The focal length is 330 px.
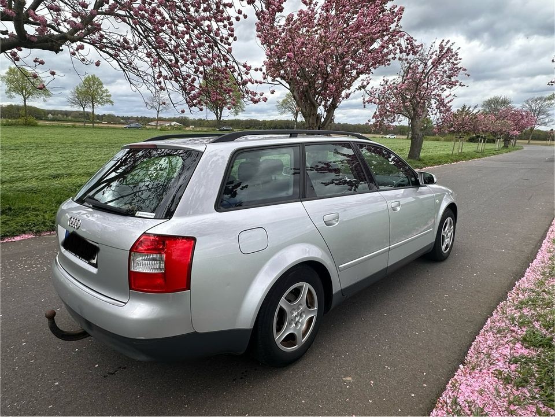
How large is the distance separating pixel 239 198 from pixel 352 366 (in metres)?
1.49

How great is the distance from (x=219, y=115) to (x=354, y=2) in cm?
555

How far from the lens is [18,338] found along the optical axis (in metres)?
2.72

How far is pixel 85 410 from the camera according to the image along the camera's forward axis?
6.60ft

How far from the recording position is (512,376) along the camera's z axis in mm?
2240

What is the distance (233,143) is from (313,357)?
1.72 m

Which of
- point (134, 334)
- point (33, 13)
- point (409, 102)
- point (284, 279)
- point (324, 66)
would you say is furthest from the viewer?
point (409, 102)

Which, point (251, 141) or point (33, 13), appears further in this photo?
point (33, 13)

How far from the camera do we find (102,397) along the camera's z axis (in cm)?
212

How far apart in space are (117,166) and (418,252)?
10.6 feet

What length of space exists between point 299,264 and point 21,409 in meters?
1.94

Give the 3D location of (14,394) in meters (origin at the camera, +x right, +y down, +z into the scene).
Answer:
(-1.72, 1.21, 2.14)

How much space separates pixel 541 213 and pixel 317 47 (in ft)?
23.1

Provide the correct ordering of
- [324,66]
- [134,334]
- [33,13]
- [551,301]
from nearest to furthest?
1. [134,334]
2. [551,301]
3. [33,13]
4. [324,66]

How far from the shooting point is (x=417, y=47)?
1739 centimetres

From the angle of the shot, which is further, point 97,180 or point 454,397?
point 97,180

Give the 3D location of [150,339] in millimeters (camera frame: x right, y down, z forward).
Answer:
(-700, 724, 1812)

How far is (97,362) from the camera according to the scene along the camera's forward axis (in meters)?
2.43

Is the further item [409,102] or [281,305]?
[409,102]

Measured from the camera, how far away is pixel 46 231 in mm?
5586

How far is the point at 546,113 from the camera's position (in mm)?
56188

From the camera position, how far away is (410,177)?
376 centimetres

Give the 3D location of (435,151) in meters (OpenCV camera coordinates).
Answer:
(15.83, -5.67, 32.88)
